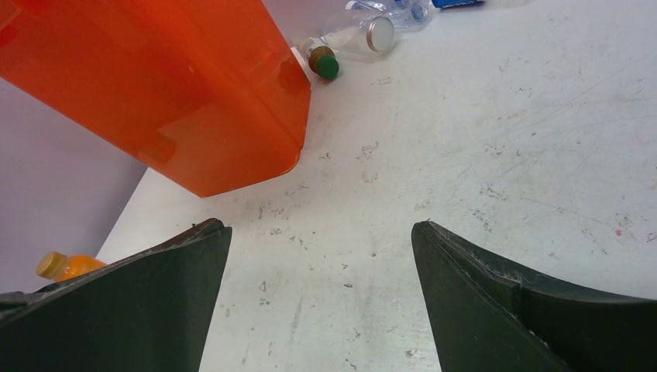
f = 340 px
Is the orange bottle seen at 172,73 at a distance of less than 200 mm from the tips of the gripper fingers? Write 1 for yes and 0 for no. 0
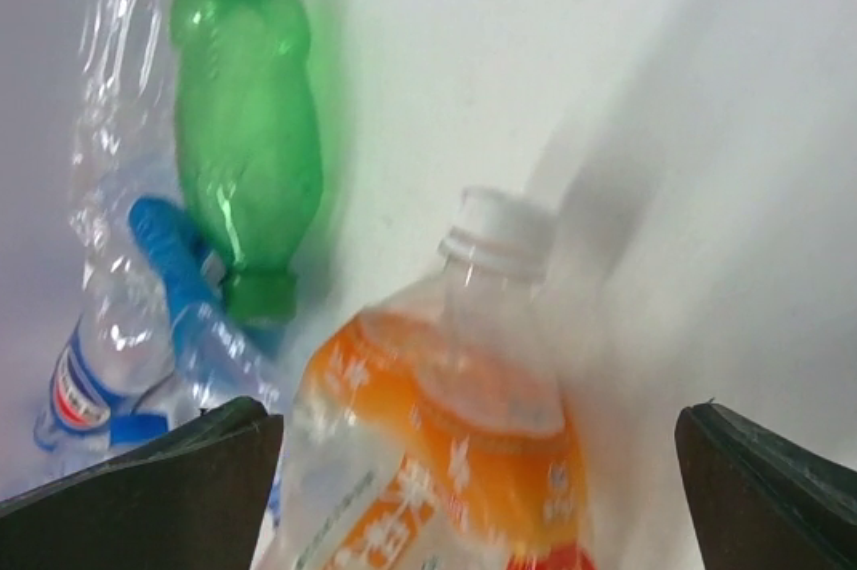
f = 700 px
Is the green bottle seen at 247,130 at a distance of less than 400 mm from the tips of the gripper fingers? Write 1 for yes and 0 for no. 1
